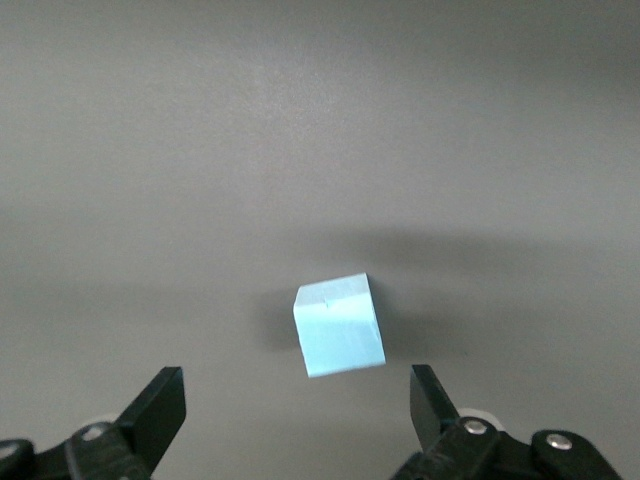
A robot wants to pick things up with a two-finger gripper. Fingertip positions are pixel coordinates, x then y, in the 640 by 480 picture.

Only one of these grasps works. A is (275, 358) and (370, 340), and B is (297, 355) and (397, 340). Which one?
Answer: B

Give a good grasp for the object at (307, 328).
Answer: [[292, 330], [389, 310]]

